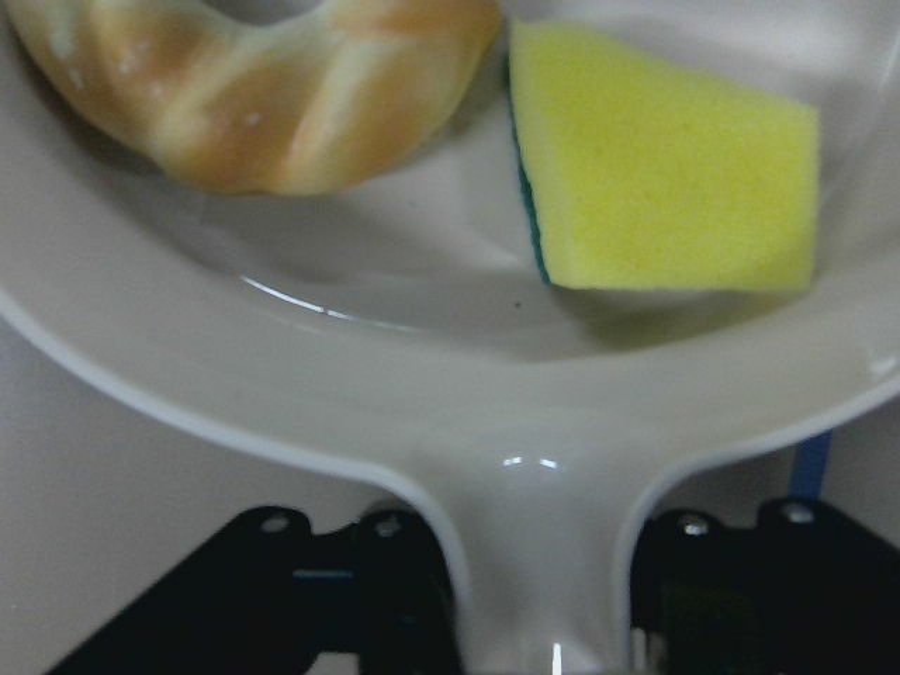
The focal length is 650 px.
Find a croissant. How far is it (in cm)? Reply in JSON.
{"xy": [304, 104], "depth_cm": 13.4}
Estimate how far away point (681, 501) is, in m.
0.17
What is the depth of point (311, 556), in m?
0.10
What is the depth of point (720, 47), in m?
0.16
